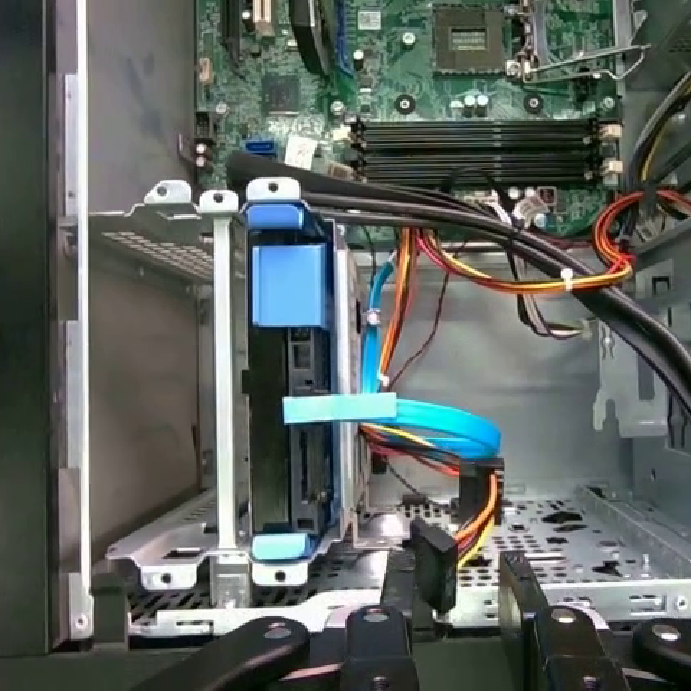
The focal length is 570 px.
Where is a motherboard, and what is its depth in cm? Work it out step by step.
Pixel: (398, 92)
Endpoints: (196, 118), (619, 118)
Span in the image = 619 - 196 = 423 px
True span ~ 24.1 cm
Depth = focal length * true span / span in the image = 570 * 24.1 / 423 = 32.5 cm
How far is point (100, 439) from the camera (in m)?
0.216
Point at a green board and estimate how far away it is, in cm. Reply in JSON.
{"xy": [393, 32], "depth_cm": 33.0}
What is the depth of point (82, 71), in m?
0.173
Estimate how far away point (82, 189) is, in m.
0.172
